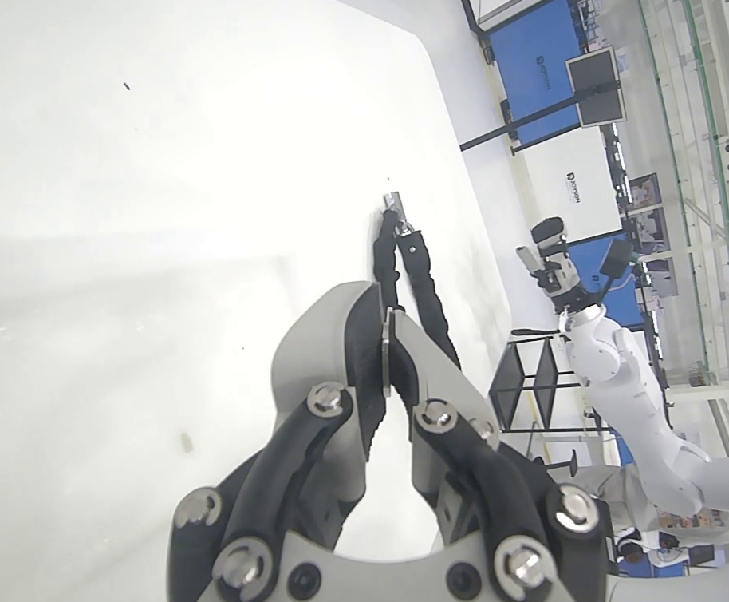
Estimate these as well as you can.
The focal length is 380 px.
the point at x=93, y=219/the point at x=326, y=69 farther from lens: The point at x=326, y=69.
the point at x=543, y=104 range from camera: 390 cm.
the point at x=143, y=239 distance to camera: 22 cm.
dist the point at x=446, y=150 to the point at x=451, y=500: 70 cm.
measured distance the point at x=93, y=219 to the point at x=326, y=69: 32 cm.
depth of the point at x=446, y=150: 69 cm.
the point at x=717, y=114 camera depth: 388 cm.
